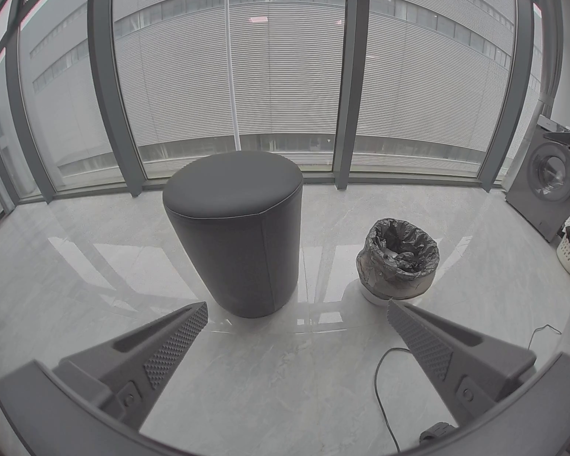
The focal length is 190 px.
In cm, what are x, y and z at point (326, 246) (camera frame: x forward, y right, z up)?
(84.5, 18.7, -8.2)

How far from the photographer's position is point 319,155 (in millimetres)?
1183

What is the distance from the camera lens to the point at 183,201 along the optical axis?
0.339 m

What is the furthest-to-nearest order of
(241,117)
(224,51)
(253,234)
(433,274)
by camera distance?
(241,117) > (224,51) > (433,274) > (253,234)

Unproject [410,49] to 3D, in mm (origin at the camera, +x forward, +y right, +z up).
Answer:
(657, 704, 995)

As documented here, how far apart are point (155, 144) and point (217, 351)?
1.273 m

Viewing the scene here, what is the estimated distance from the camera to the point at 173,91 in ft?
2.804

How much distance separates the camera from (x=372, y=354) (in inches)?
19.83

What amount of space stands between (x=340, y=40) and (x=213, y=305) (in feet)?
4.449

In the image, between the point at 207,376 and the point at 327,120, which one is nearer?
the point at 207,376

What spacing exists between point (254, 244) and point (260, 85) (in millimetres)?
949

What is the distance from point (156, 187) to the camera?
1.211 metres

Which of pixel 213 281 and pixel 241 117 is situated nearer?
pixel 213 281

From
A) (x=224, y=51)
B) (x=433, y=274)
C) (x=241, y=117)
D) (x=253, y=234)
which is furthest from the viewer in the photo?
(x=241, y=117)

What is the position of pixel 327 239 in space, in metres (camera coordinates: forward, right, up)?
(0.872, 0.198, -0.056)

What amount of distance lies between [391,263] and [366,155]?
0.955 metres

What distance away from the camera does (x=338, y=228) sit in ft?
3.027

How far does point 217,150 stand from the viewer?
1140 millimetres

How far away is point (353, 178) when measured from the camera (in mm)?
1222

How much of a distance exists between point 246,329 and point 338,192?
3.022 feet

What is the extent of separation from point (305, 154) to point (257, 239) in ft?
3.179

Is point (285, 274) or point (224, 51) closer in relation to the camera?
point (285, 274)

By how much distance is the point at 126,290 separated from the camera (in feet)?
2.179
